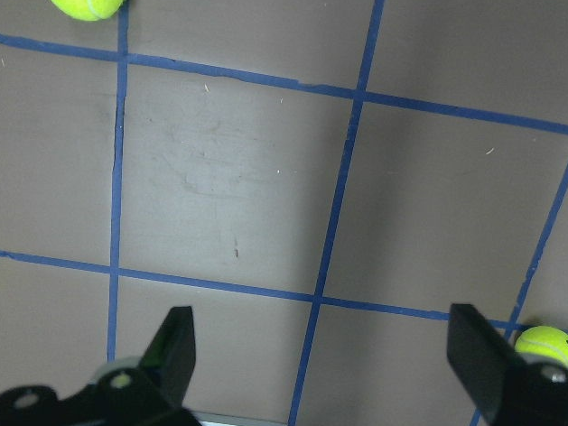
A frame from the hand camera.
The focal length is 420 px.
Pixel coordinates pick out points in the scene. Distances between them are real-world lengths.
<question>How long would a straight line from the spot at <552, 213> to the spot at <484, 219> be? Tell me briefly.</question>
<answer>Around 7.5 cm.</answer>
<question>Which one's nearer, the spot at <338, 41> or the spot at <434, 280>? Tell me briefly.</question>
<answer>The closer one is the spot at <338, 41>.</answer>
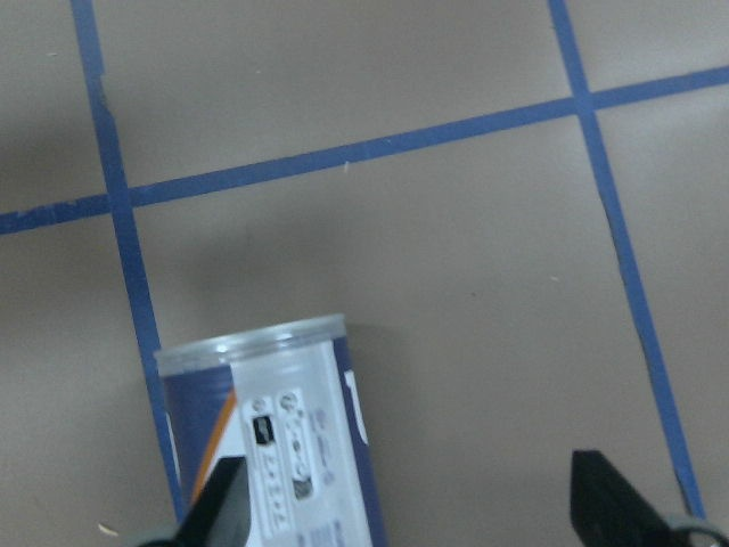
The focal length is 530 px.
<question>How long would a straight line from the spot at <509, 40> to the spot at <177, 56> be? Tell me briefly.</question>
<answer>Around 17.5 cm.</answer>
